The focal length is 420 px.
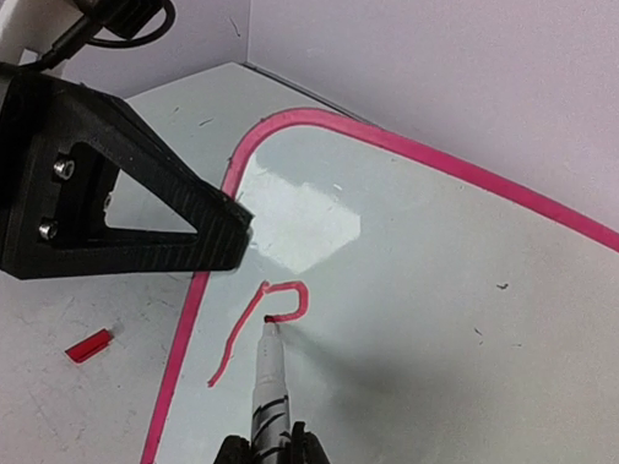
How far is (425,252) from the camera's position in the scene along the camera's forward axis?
13.0 centimetres

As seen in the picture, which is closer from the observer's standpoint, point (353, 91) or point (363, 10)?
point (363, 10)

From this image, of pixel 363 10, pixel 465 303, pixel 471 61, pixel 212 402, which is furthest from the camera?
pixel 363 10

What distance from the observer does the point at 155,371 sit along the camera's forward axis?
31.5cm

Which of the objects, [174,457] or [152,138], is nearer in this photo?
[152,138]

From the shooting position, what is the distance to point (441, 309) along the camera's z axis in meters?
0.130

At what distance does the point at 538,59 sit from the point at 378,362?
496mm

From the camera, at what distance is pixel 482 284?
127mm

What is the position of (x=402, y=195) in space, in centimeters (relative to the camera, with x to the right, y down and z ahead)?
(2.9, -1.1, 13.0)

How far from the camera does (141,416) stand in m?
0.285

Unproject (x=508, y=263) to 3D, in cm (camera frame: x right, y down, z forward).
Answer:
(6.4, 1.0, 12.5)

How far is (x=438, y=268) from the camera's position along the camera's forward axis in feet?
0.425

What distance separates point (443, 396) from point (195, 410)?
93mm

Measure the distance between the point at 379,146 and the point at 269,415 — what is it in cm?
8.6

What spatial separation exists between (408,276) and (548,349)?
0.185ft

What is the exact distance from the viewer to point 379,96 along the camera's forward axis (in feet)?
2.165

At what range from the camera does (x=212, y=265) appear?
0.136 m

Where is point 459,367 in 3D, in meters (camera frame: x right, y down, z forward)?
(0.051, 0.045, 0.131)

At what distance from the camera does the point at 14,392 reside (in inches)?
10.68

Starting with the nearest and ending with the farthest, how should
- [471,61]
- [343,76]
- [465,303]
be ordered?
[465,303] < [471,61] < [343,76]

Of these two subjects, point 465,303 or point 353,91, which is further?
point 353,91

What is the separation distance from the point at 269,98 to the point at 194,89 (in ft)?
0.421

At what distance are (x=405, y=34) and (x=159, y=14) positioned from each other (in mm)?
383
